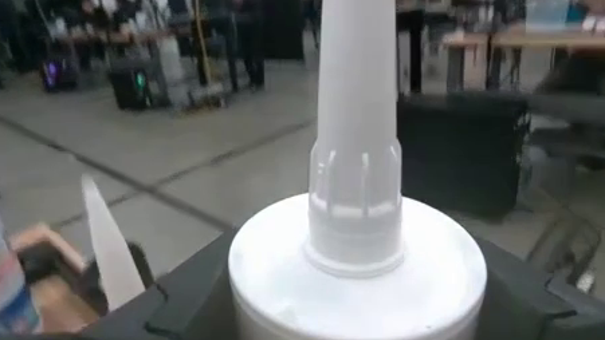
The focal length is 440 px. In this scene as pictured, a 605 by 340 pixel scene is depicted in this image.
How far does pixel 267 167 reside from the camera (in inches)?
121.40

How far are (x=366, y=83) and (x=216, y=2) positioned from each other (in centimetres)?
496.8

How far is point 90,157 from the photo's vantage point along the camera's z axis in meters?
3.601

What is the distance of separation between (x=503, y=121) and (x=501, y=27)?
2.310 feet

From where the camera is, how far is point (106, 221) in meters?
0.140

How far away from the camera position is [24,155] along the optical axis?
3799 mm

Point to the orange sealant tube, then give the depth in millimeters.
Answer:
[357,319], 66 millimeters

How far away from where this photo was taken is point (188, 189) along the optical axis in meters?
2.874

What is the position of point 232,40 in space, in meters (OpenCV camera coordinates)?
(-0.778, -1.444, 4.846)

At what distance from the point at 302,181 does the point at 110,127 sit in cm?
248.3

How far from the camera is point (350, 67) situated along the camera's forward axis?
65mm

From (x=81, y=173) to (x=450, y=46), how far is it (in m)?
2.776

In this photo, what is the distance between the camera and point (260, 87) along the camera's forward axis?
5.258 m

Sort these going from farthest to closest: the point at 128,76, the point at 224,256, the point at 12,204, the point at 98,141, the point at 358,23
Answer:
the point at 128,76
the point at 98,141
the point at 12,204
the point at 224,256
the point at 358,23

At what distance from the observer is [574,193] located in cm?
236.7

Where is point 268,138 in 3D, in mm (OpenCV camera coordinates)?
(-279, -262, 3630)

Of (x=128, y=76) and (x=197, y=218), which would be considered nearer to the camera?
(x=197, y=218)

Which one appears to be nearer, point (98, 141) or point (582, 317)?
point (582, 317)
